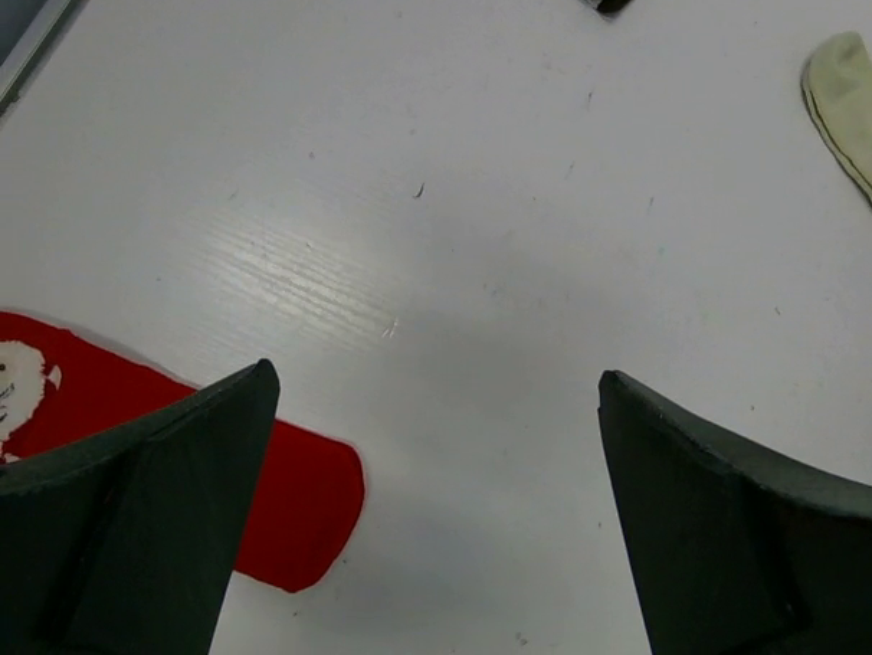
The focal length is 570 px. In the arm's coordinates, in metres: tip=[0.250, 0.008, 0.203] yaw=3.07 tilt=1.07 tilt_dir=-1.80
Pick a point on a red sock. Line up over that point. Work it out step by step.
Red sock: pixel (308, 500)
Spot straight below the gripper: (361, 394)
Error right in the picture ≈ -0.028 m
Error up in the picture ≈ -0.059 m
Picture right, in the arm's axes = (cos(yaw), sin(yaw)) = (cos(3.07), sin(3.07)) = (-0.997, 0.072)
Picture up, in the arm's axes = (-sin(yaw), cos(yaw)) = (-0.072, -0.997)
Move = error right × picture right + error up × picture up = -0.028 × (-0.997, 0.072) + (-0.059) × (-0.072, -0.997) = (0.032, 0.057) m
New position = tip + move = (0.250, 0.008) + (0.032, 0.057) = (0.282, 0.065) m
Length of the move = √(0.032² + 0.057²) = 0.065 m
Already lined up (within 0.02 m)? 0.065 ≥ 0.02, so no
